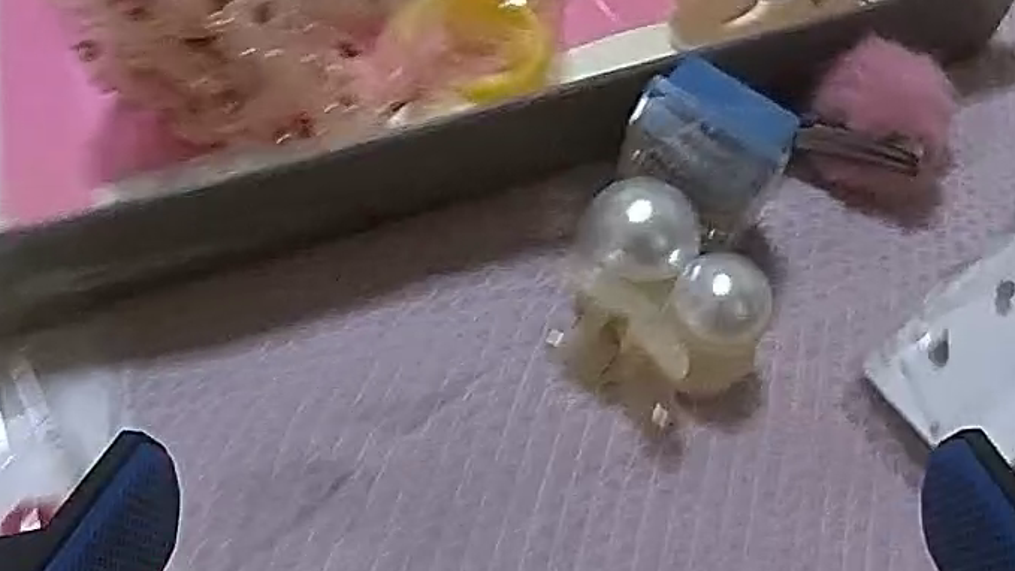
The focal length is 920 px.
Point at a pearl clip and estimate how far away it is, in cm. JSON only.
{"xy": [674, 296], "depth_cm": 17.4}
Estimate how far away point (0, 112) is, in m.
0.217
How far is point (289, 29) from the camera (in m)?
0.208
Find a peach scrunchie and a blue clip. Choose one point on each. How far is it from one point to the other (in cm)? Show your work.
Peach scrunchie: at (189, 12), depth ≈ 20.5 cm
Blue clip: at (719, 132), depth ≈ 18.3 cm
Difference across the image ≈ 12.3 cm
Depth difference = 20.5 - 18.3 = 2.2 cm
Distance = sqrt(difference across the image^2 + depth difference^2) = sqrt(12.3^2 + 2.2^2) = 12.5 cm
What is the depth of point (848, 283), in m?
0.207
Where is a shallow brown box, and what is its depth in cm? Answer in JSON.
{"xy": [248, 236], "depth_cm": 18.8}
